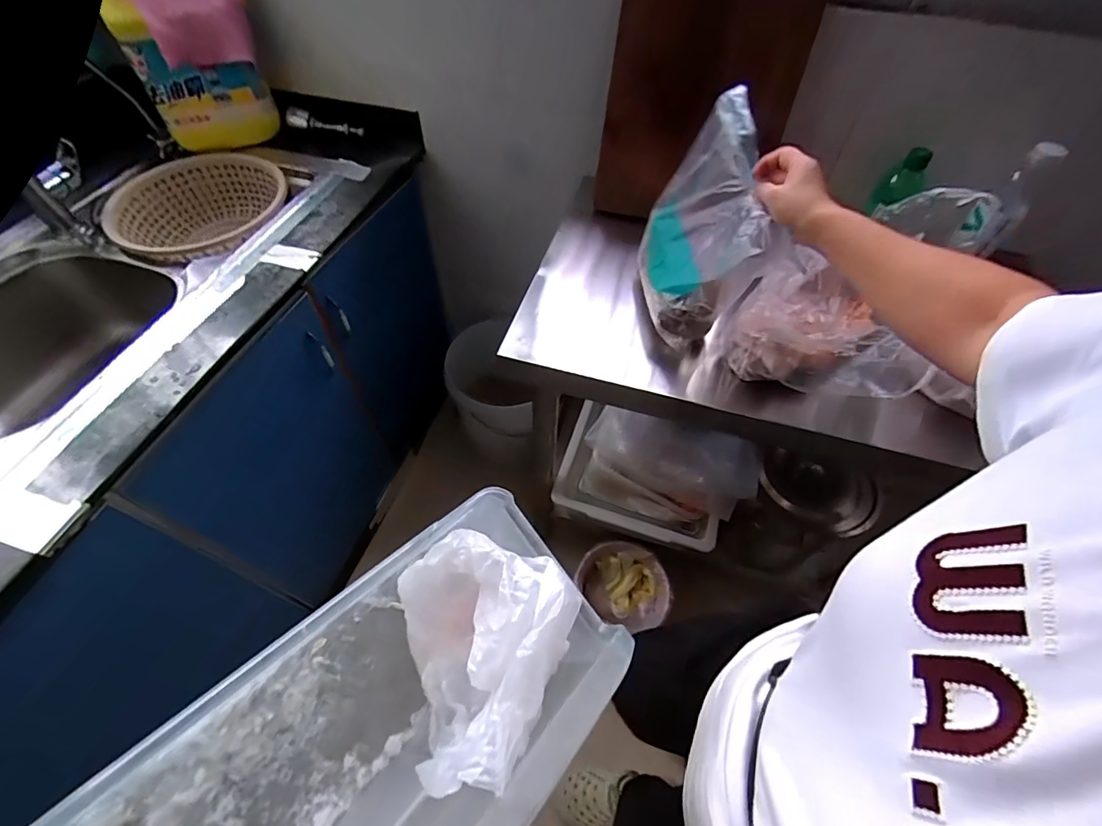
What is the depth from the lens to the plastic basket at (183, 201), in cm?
92.8
